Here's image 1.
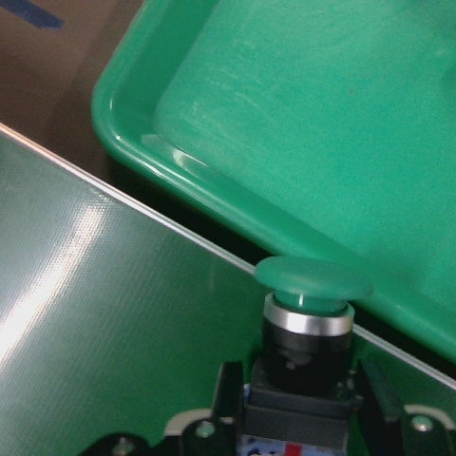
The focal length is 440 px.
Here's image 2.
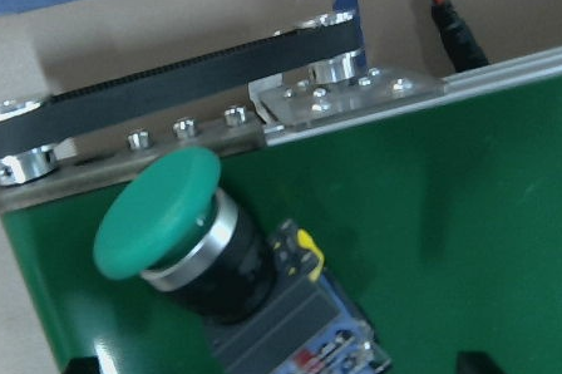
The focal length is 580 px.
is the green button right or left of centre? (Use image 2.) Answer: Left.
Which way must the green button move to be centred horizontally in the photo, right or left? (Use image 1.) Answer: Left.
